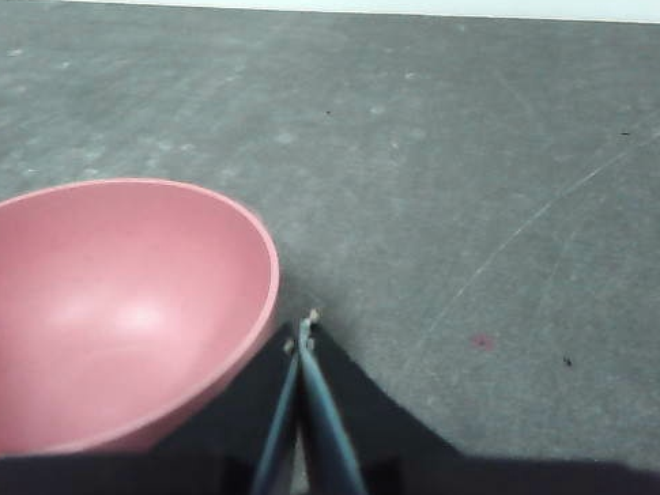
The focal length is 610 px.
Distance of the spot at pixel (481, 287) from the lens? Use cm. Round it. That's 33 cm.
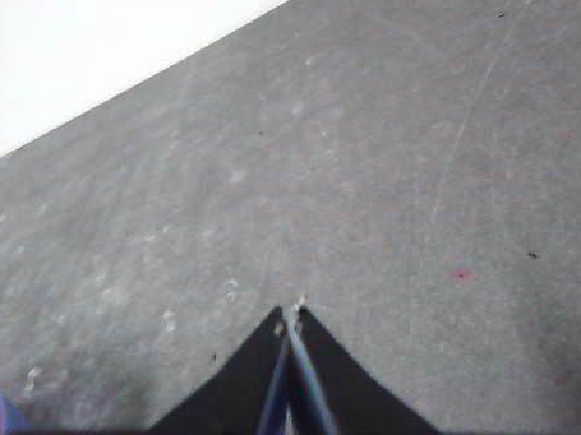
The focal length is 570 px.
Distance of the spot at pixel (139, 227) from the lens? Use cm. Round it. That's 52 cm.
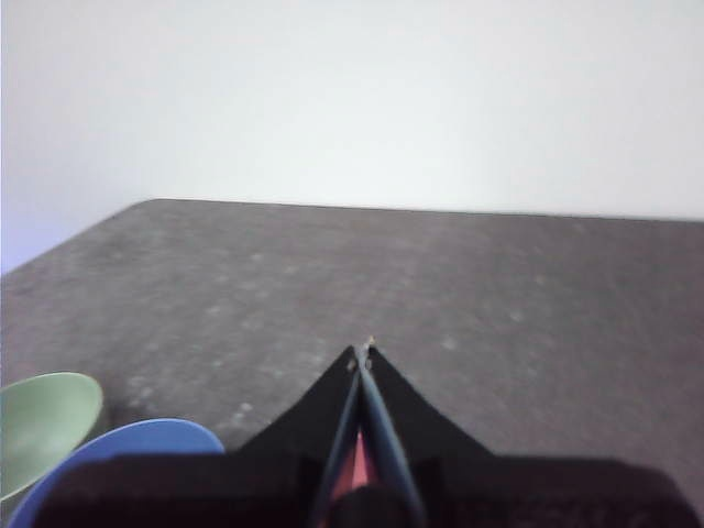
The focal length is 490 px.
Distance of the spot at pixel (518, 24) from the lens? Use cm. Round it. That's 65 cm.
